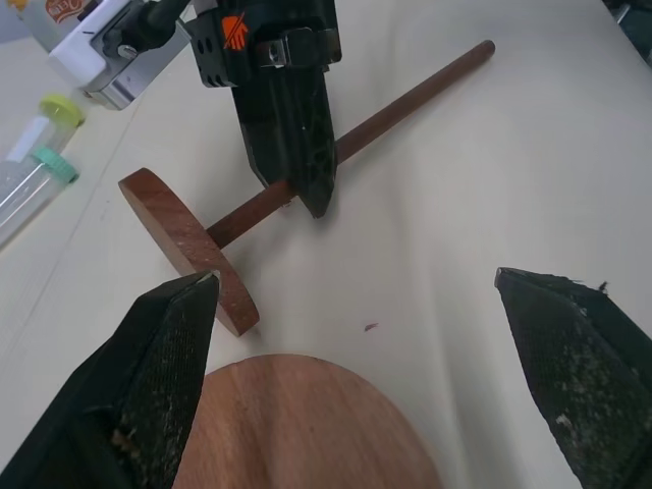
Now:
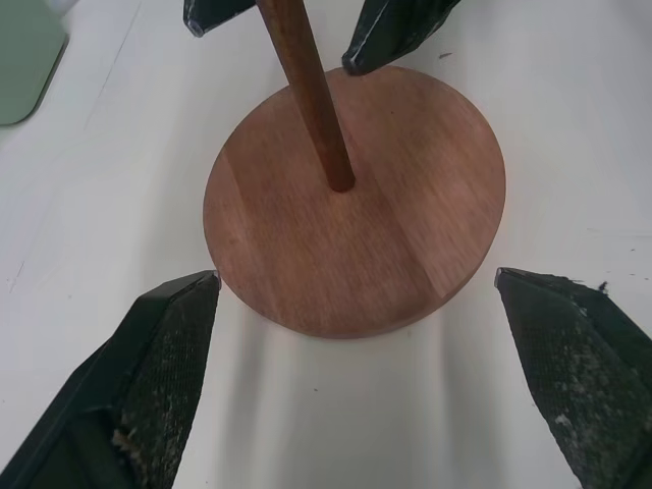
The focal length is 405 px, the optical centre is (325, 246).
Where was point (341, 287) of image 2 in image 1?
out of view
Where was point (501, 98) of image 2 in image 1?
[441, 388]
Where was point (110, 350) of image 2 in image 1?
on the gripper
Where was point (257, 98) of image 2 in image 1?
hidden
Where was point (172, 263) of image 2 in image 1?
out of view
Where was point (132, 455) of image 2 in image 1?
on the gripper
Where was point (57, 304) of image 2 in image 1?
out of view
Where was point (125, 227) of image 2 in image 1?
out of view
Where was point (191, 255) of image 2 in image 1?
out of view
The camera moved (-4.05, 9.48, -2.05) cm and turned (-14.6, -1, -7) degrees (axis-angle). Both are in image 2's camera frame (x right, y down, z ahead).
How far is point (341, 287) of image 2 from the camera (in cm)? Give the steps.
Match in image 1: out of view, so can't triangulate
Depth ≈ 16.9 cm
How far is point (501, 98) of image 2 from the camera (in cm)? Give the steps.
Match in image 1: (441, 388)
Lens distortion: small
Without the rotation = (441, 388) rotated by (14.6, 1, 7) degrees = (431, 293)
Shift in y = 293 - 98 = 195 px
Pixels from centre = 293 - 246 = 47 px
Depth = (focal length × move down - pixels from centre × move ahead) / shift = (405 × 9.48 - 47 × (-2.05)) / 195 = (3839.4 - (-96.35)) / 195 = 3935.75 / 195 = 20.2 cm
